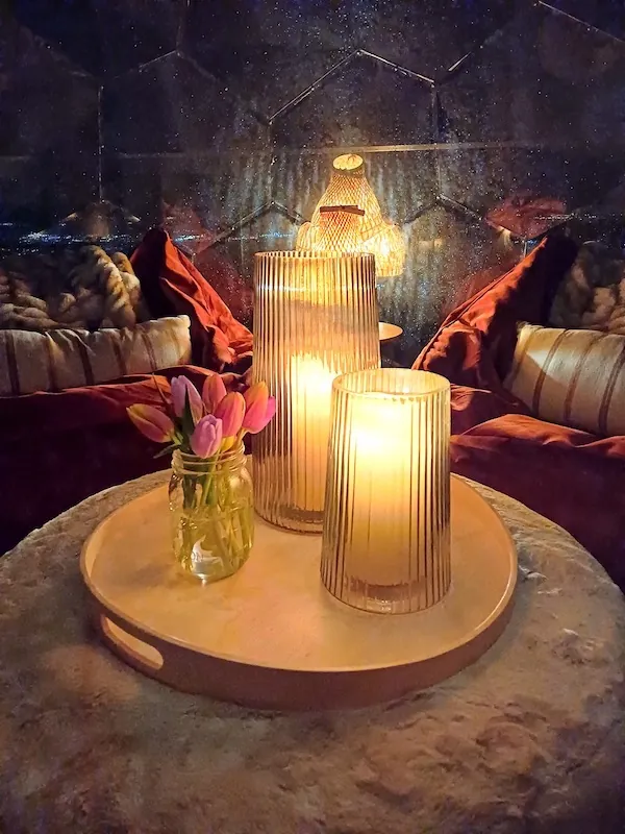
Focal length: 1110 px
Question: Is the glass mason jar's width under 0.16 meters?
Answer: yes

Question: For a two-finger grasp, how wide is the ribbed glass candle holder at pixel (304, 370)?
Answer: approx. 0.14 meters

Question: What's the physical length of the glass mason jar?
Answer: approx. 0.13 meters

Question: Give me a length estimate for the round wooden tray.
Answer: approx. 0.42 meters

Question: real length of the ribbed glass candle holder at pixel (304, 370)?
Answer: approx. 0.32 meters

Question: Compare the depth of the round wooden tray and the red velvet cushion at pixel (498, 319). Which is farther?
Answer: the red velvet cushion

